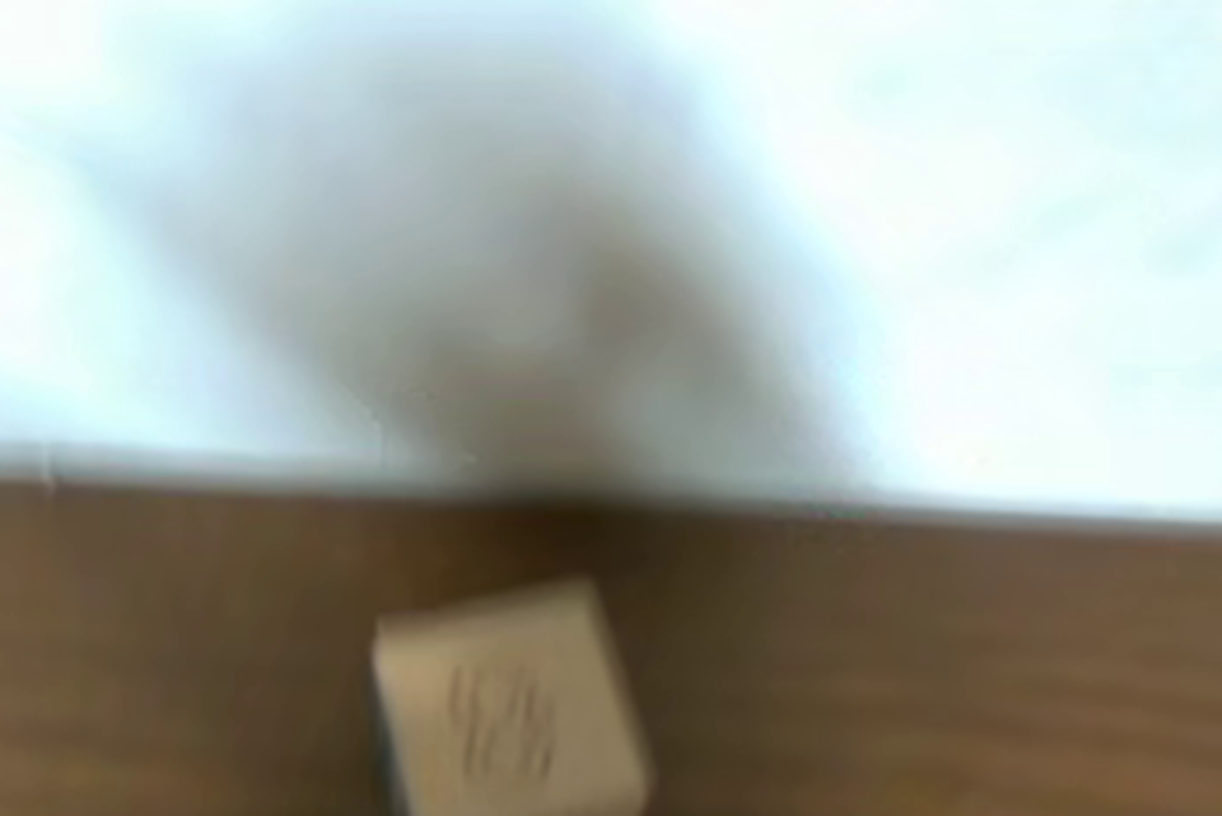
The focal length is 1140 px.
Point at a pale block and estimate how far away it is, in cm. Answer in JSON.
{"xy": [516, 744], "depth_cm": 14.6}
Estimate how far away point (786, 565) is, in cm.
20.3
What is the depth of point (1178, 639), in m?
0.20
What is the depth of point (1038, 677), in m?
0.20
